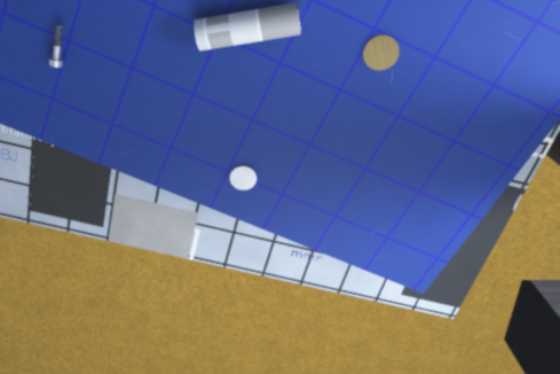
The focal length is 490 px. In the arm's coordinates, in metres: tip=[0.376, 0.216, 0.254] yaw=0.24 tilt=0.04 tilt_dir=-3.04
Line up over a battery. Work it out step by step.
Battery: at (247, 26)
Spot straight below the gripper: (261, 40)
Gap right in the picture ≈ -0.009 m
Gap up in the picture ≈ 0.010 m
Picture right, in the arm's axes = (cos(yaw), sin(yaw)) = (cos(0.24), sin(0.24)) = (0.971, 0.238)
Picture up, in the arm's axes = (-sin(yaw), cos(yaw)) = (-0.238, 0.971)
Move = gap right × picture right + gap up × picture up = -0.009 × (0.971, 0.238) + 0.010 × (-0.238, 0.971) = (-0.011, 0.008) m
New position = tip + move = (0.376, 0.216) + (-0.011, 0.008) = (0.365, 0.224) m
Length of the move = √((-0.011)² + 0.008²) = 0.014 m
Lined up before the move (within 0.02 m)? 0.014 < 0.02, so yes
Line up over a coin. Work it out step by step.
Coin: at (380, 52)
Spot straight below the gripper: (261, 40)
Gap right in the picture ≈ 0.084 m
Gap up in the picture ≈ -0.010 m
Picture right, in the arm's axes = (cos(yaw), sin(yaw)) = (cos(0.24), sin(0.24)) = (0.971, 0.238)
Picture up, in the arm's axes = (-sin(yaw), cos(yaw)) = (-0.238, 0.971)
Move = gap right × picture right + gap up × picture up = 0.084 × (0.971, 0.238) + (-0.010) × (-0.238, 0.971) = (0.084, 0.010) m
New position = tip + move = (0.376, 0.216) + (0.084, 0.010) = (0.460, 0.226) m
Length of the move = √(0.084² + 0.010²) = 0.085 m
Lined up before the move (within 0.02 m)? 0.085 ≥ 0.02, so no
